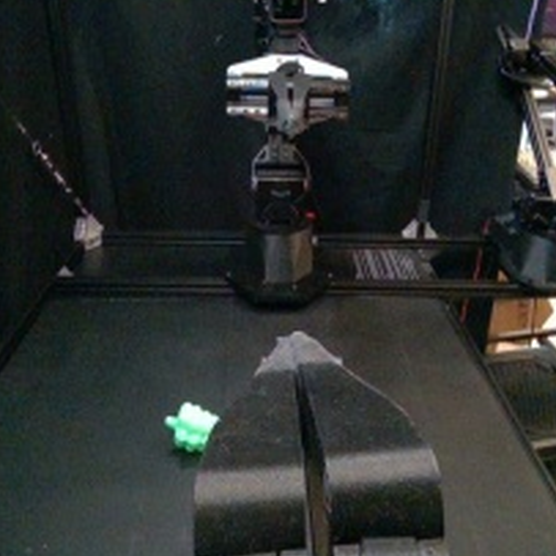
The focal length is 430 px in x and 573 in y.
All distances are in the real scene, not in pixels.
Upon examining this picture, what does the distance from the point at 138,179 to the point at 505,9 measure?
2.938 feet

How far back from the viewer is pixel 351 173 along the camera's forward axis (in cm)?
103.8

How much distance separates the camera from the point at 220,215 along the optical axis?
42.01 inches

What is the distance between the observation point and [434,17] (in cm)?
93.1

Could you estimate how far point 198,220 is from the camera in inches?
42.23

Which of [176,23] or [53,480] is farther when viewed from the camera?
[176,23]

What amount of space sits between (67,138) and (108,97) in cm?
11.6

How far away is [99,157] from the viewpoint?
1016 mm

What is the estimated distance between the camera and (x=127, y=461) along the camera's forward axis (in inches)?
22.06

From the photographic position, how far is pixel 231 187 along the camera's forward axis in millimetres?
1044

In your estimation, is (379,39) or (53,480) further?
(379,39)

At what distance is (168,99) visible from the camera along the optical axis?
985mm

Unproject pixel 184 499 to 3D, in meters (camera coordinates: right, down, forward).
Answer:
(-0.111, 0.198, 0.515)

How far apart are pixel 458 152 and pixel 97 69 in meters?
0.862

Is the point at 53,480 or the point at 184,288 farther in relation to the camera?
the point at 184,288

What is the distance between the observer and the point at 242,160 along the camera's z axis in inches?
40.31

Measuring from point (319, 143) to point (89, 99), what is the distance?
53.9 cm

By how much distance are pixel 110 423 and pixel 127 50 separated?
64.7 cm

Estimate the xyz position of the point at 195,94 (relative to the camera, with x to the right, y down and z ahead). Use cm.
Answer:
(-19.0, -31.7, 98.1)

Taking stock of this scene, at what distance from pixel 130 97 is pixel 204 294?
0.412m

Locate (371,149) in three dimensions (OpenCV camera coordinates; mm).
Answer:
(223, -231, 1019)
